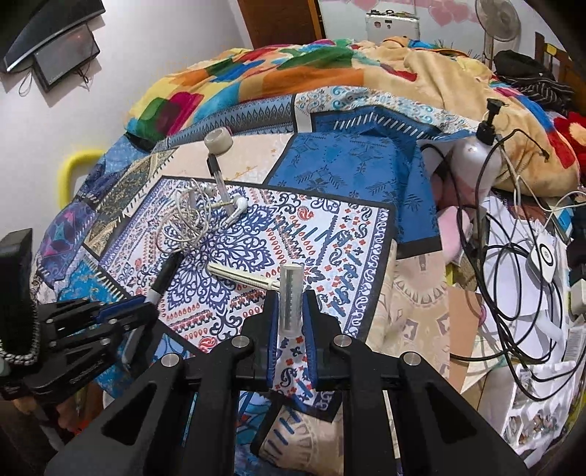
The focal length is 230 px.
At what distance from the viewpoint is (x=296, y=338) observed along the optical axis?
143 mm

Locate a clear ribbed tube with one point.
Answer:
(290, 293)

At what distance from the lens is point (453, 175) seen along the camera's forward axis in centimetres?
21.8

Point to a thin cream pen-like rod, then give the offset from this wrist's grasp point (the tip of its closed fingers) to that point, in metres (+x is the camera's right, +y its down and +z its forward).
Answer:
(238, 276), offset (-0.037, -0.010, 0.040)

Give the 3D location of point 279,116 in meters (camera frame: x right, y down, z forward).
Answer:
(-0.010, -0.207, 0.333)

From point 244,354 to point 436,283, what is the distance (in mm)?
182

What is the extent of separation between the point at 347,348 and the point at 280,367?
0.276ft

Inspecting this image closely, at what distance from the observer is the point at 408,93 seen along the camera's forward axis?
0.259 m

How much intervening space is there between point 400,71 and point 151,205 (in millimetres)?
532

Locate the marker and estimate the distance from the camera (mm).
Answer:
[165, 275], 192 mm

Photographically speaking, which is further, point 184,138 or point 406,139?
point 184,138

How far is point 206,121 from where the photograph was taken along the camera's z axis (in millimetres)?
406

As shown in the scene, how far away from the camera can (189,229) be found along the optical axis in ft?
0.718

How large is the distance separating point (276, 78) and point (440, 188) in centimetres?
32.0

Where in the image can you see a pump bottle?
(476, 147)

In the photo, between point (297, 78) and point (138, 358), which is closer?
point (138, 358)

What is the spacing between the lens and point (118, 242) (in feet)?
0.823

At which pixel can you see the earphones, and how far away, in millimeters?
[198,220], 219 millimeters

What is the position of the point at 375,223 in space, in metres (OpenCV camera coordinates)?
(0.073, -0.015, 0.175)

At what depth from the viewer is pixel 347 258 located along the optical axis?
16.6cm

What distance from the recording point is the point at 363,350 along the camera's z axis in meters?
0.067

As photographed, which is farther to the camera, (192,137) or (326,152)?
(192,137)
